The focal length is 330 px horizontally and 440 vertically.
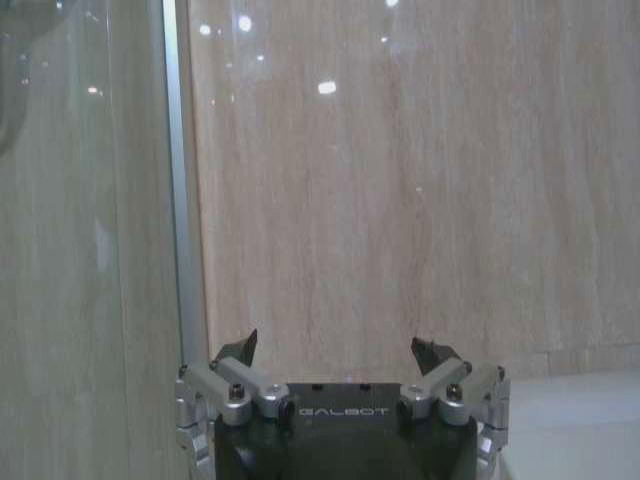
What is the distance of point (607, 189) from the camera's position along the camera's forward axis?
494mm

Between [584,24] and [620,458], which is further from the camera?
[584,24]

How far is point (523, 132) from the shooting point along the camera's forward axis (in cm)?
52.0

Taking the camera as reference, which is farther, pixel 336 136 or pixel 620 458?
pixel 336 136

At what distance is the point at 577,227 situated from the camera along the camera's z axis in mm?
496

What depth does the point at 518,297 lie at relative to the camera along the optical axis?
1.647 feet

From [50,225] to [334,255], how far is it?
499 millimetres

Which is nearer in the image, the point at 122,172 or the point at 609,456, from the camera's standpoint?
the point at 609,456

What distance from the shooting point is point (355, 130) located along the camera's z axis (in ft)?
1.822

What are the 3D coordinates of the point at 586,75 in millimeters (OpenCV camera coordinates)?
(425, -206, 512)

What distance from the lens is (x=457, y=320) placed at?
0.516 m

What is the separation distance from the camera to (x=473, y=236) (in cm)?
52.2

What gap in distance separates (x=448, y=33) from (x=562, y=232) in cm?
30.7

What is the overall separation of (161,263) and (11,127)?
357 mm

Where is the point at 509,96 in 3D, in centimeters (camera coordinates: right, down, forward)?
(31.0, -18.6, 52.8)

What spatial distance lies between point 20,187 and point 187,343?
0.388 meters

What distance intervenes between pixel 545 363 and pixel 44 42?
0.949m

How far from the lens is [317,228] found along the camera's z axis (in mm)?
546

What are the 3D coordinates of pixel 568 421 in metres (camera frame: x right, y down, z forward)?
(0.232, 0.124, 0.300)

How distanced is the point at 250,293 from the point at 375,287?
20.8 centimetres

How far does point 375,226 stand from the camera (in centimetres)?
54.1
